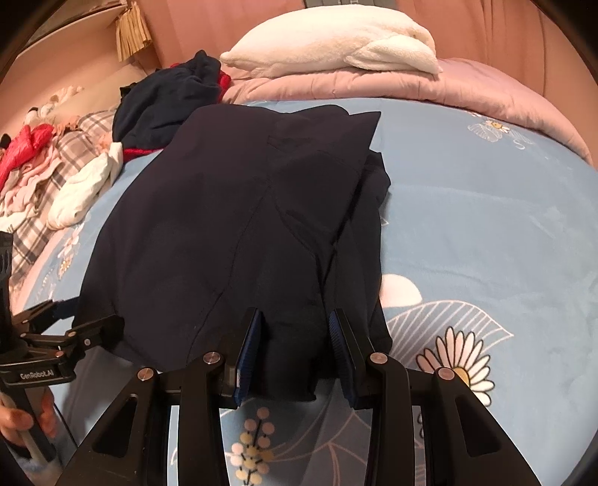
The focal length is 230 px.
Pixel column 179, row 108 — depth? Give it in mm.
~348 mm
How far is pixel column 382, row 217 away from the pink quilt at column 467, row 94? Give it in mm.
~360 mm
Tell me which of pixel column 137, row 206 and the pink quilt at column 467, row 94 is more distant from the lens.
the pink quilt at column 467, row 94
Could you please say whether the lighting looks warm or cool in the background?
Warm, with a pinkish tone.
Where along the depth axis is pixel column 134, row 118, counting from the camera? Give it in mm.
~364 mm
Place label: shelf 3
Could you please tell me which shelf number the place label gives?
The label gives shelf 3.
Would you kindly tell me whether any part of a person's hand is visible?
Yes, at the lower left.
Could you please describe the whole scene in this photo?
A dark, folded piece of fabric lies on a light blue, flower-patterned bed covering, with black gripper jaws reaching towards it from the bottom of the view. Pink bedding with something white and soft on top is at the back, and assorted clothes or fabrics are piled on the left. Part of a hand holding a black device shows at the lower left.
